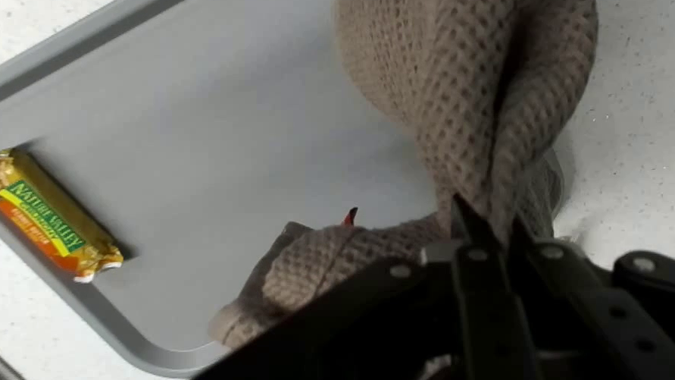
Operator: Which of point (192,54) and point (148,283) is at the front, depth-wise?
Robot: point (192,54)
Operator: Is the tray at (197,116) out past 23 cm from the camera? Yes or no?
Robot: yes
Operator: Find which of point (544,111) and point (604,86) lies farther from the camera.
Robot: point (604,86)
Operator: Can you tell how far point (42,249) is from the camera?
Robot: roughly 45.1 cm
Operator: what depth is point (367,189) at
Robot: roughly 43.9 cm
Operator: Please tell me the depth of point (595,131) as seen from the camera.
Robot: roughly 40.9 cm
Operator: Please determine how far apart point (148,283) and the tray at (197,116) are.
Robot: roughly 16.7 cm
